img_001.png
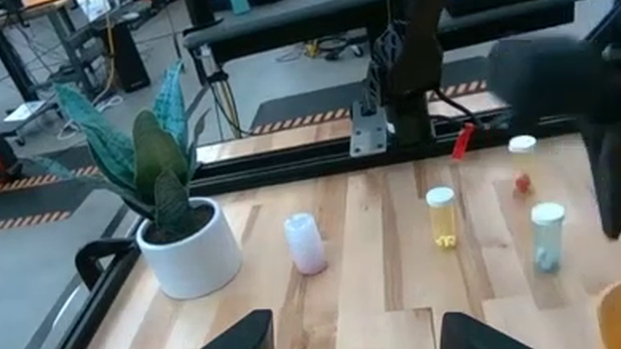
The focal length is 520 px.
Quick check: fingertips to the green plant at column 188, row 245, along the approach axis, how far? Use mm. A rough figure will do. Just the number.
401

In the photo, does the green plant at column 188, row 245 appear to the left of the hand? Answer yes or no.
Yes

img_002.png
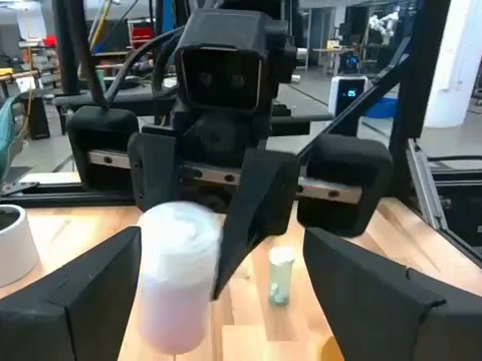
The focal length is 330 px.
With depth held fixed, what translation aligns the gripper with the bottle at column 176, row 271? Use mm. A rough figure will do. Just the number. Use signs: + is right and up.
-17, -12

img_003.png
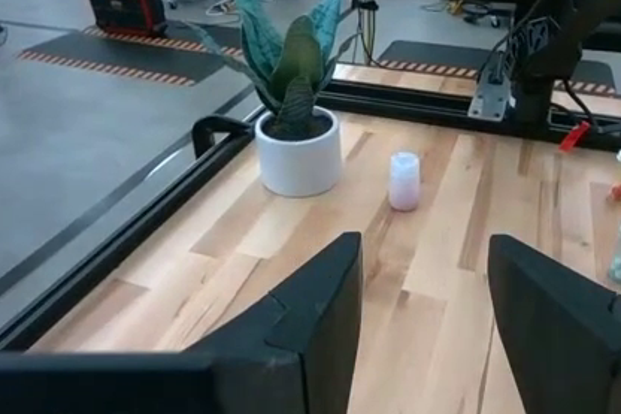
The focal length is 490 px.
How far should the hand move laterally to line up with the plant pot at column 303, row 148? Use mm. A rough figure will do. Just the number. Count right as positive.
-99

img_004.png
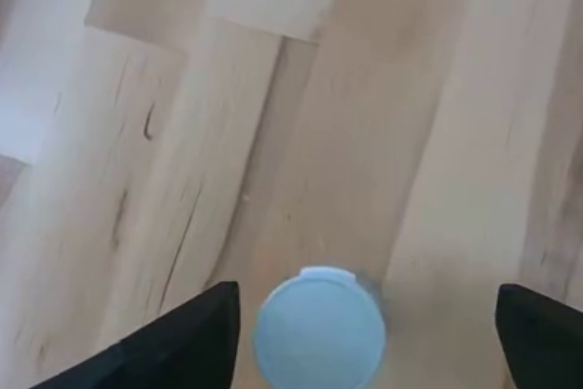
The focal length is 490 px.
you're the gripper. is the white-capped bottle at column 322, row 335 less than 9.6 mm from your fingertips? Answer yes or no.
No

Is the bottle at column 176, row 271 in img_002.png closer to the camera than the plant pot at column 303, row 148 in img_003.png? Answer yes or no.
Yes

